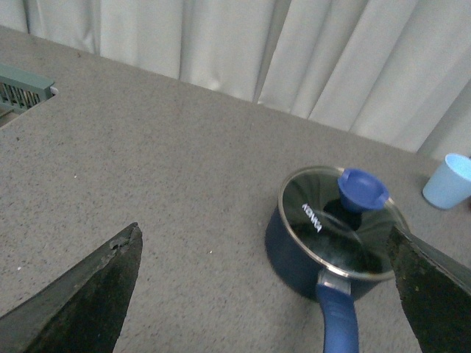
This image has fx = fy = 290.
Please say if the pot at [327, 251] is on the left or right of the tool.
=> right
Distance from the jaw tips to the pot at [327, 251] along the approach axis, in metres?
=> 0.147m
